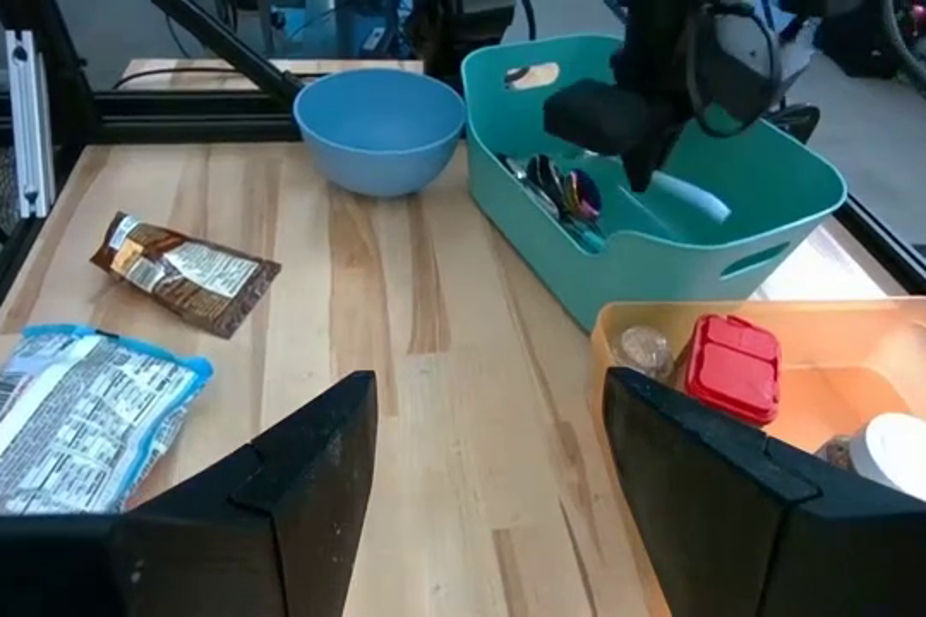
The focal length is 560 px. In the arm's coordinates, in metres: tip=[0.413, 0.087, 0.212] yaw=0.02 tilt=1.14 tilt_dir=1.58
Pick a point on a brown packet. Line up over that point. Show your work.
Brown packet: pixel (179, 266)
Where the gripper would land: below the image
Error right in the image ≈ -0.211 m
Error up in the image ≈ 0.249 m
Image right, in the arm's axes = (cos(yaw), sin(yaw)) = (cos(0.02), sin(0.02)) = (1.000, 0.020)
Image up, in the arm's axes = (-sin(yaw), cos(yaw)) = (-0.020, 1.000)
Move = error right · image right + error up · image up = -0.211 · (1.000, 0.020) + 0.249 · (-0.020, 1.000) = (-0.216, 0.245) m
Target = tip + move = (0.413, 0.087) + (-0.216, 0.245) = (0.197, 0.332) m
Length of the move = √((-0.216)² + 0.245²) = 0.327 m
Lined up already (within 0.02 m)? 0.327 ≥ 0.02, so no
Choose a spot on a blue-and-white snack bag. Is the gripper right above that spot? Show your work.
Blue-and-white snack bag: pixel (59, 420)
Where the gripper would land: below the image
Error right in the image ≈ -0.206 m
Error up in the image ≈ 0.090 m
Image right, in the arm's axes = (cos(yaw), sin(yaw)) = (cos(0.02), sin(0.02)) = (1.000, 0.020)
Image up, in the arm's axes = (-sin(yaw), cos(yaw)) = (-0.020, 1.000)
Move = error right · image right + error up · image up = -0.206 · (1.000, 0.020) + 0.090 · (-0.020, 1.000) = (-0.208, 0.086) m
Target = tip + move = (0.413, 0.087) + (-0.208, 0.086) = (0.205, 0.173) m
Length of the move = √((-0.208)² + 0.086²) = 0.225 m
Lined up (within 0.02 m)? 0.225 ≥ 0.02, so no
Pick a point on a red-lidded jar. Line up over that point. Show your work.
Red-lidded jar: pixel (733, 371)
Where the gripper would land: below the image
Error right in the image ≈ 0.143 m
Error up in the image ≈ 0.122 m
Image right, in the arm's axes = (cos(yaw), sin(yaw)) = (cos(0.02), sin(0.02)) = (1.000, 0.020)
Image up, in the arm's axes = (-sin(yaw), cos(yaw)) = (-0.020, 1.000)
Move = error right · image right + error up · image up = 0.143 · (1.000, 0.020) + 0.122 · (-0.020, 1.000) = (0.141, 0.125) m
Target = tip + move = (0.413, 0.087) + (0.141, 0.125) = (0.554, 0.212) m
Length of the move = √(0.141² + 0.125²) = 0.188 m
Lined up already (within 0.02 m)? 0.188 ≥ 0.02, so no
